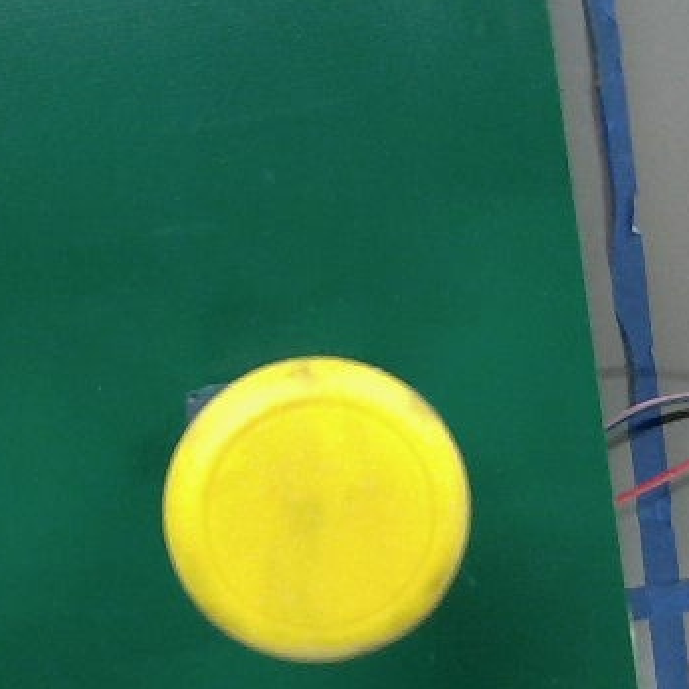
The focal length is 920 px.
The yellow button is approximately 5.0 cm in width.
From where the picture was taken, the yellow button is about 14.6 cm away.
